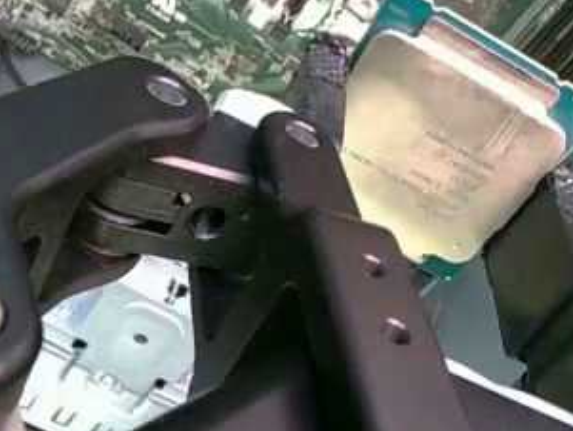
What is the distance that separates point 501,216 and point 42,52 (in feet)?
0.87

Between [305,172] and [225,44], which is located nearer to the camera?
[305,172]

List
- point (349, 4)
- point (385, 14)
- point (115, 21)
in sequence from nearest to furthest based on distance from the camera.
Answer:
point (385, 14)
point (349, 4)
point (115, 21)

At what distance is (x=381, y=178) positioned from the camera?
0.15 meters

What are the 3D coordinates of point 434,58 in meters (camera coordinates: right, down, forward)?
(0.026, -0.028, 0.131)

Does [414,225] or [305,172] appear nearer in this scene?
[305,172]

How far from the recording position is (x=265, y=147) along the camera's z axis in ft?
0.35

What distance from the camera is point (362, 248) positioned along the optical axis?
0.09 m

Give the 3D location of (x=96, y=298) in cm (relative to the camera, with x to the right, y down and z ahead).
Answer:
(-7.9, 3.5, 32.9)

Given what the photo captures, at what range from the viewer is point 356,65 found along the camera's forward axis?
0.13m

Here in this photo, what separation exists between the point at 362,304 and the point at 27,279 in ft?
0.11

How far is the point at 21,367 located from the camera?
6.4 cm

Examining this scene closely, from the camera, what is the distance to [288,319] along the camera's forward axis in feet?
0.29

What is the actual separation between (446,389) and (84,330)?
28.3 cm

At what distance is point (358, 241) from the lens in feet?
0.29

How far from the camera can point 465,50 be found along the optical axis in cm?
13.5

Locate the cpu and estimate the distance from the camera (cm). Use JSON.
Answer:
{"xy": [454, 147], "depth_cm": 14.0}

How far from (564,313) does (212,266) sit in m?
0.06
